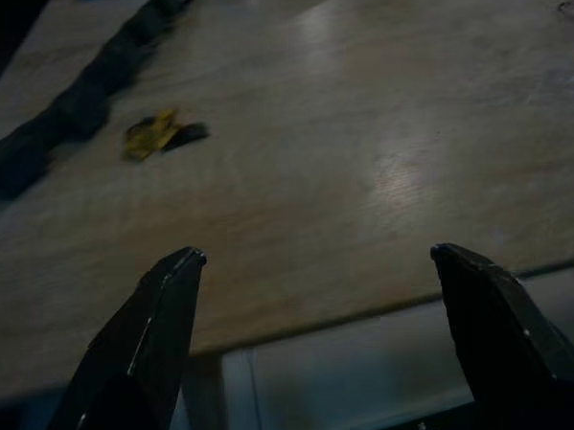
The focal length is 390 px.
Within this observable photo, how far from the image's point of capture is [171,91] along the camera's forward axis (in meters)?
0.26

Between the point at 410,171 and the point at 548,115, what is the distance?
9.0 centimetres

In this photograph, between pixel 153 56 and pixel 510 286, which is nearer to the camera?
pixel 510 286

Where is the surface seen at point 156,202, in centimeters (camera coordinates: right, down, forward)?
(-6.3, -0.6, 19.0)

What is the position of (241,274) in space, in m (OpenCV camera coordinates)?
(-0.018, 0.024, 0.157)

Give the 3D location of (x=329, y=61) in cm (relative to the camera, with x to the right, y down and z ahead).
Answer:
(3.0, -10.7, 27.1)

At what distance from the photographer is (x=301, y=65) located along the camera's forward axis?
27.0cm

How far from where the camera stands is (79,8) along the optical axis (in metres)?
0.40

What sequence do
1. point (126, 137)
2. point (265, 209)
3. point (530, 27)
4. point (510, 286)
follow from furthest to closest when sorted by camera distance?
point (530, 27)
point (126, 137)
point (265, 209)
point (510, 286)

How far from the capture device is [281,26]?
0.32m

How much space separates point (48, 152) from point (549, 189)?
26.1cm

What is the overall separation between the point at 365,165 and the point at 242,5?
252mm

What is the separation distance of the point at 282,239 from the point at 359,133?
3.23 inches

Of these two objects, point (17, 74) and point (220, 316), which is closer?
point (220, 316)

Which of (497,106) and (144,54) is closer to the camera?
(497,106)

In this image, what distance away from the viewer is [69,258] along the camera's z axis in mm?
171

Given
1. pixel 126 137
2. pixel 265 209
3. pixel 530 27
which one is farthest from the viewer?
pixel 530 27

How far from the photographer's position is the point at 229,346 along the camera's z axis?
138 millimetres

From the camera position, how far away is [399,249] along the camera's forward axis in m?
0.16

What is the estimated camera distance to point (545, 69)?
0.24 metres

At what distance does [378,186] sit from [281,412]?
28.10 inches

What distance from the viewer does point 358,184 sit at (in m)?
0.18

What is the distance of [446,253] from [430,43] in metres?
0.23
